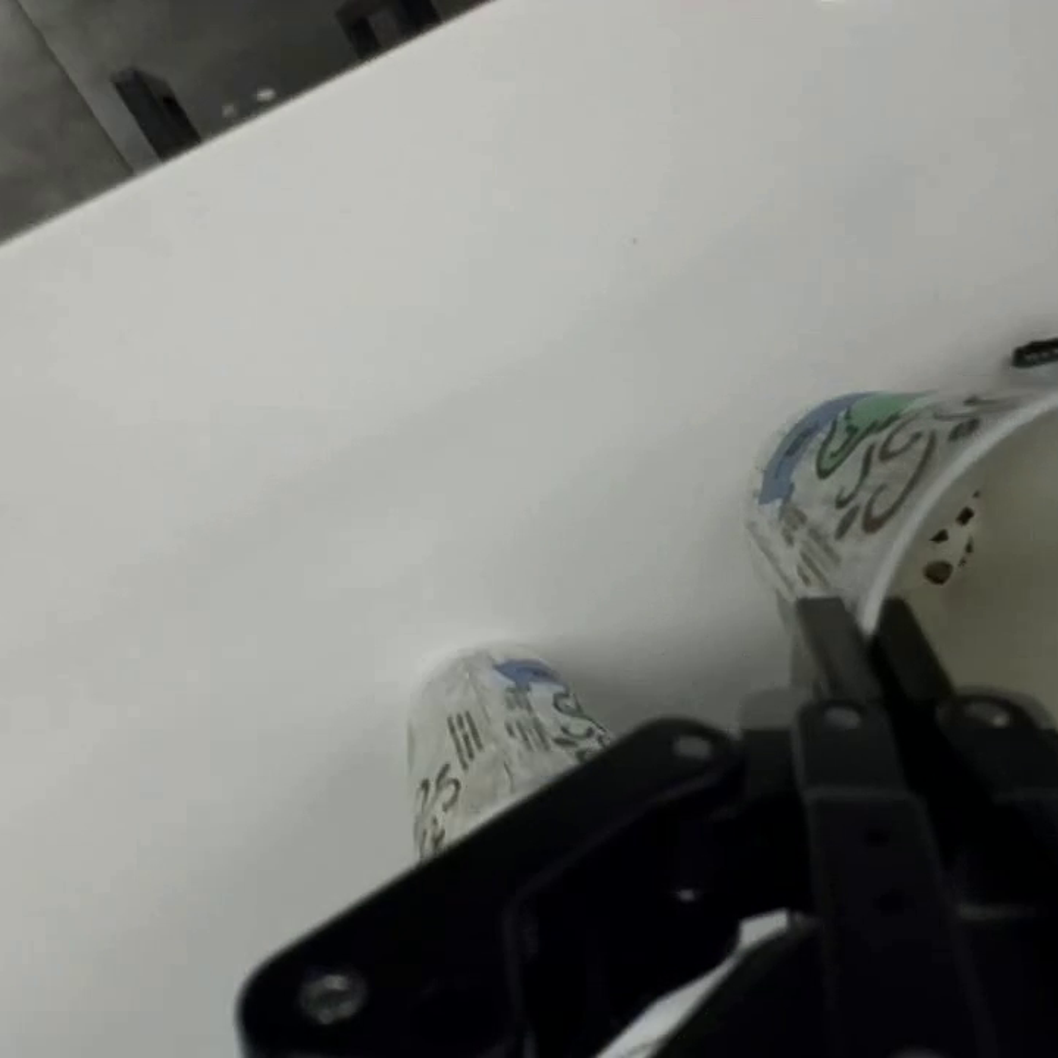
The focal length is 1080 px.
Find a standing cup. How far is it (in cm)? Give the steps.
Location: (494, 742)
Opposite edges: (409, 779), (563, 681)
Apparent size = √((563 - 409)² + (779 - 681)²) = 183 px
True size ≈ 6.0 cm
Distance from the camera = focal length · true size / apparent size = 1080 · 6.0 / 183 = 35.4 cm
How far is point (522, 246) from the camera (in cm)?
34.5
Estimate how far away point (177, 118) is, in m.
0.390
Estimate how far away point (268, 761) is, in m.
0.381
